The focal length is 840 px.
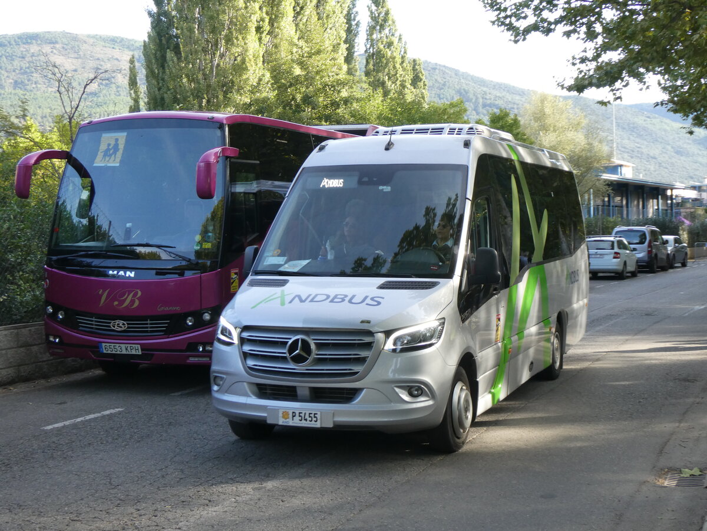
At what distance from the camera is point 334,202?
7223 mm

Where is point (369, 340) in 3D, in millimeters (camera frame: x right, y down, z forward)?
(114, 523, 5887)

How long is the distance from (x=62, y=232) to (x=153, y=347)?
1.89 metres

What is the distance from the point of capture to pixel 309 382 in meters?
5.95

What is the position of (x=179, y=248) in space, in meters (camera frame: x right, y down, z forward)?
(-1.92, -0.19, 9.24)

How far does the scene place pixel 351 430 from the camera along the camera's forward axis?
6.21 meters

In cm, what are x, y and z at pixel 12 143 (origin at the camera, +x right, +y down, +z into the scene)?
(-815, -291, 2006)

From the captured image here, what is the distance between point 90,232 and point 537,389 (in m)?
5.39

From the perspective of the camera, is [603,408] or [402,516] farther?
[603,408]

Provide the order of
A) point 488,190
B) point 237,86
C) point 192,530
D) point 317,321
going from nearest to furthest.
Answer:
1. point 192,530
2. point 317,321
3. point 488,190
4. point 237,86

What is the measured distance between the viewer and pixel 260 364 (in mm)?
6133

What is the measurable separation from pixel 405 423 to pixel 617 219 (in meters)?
56.0

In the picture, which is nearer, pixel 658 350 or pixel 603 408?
pixel 603 408

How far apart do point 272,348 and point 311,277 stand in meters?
0.88

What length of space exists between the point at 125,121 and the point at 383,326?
5.38m

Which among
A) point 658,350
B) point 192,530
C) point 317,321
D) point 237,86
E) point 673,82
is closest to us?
point 192,530

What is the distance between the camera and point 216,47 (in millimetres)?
32469

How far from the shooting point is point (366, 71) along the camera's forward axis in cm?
5619

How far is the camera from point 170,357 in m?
9.17

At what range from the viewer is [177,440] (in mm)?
7062

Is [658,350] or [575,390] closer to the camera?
[575,390]

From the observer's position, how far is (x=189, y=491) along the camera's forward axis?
18.4 feet

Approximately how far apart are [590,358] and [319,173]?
5.76 meters
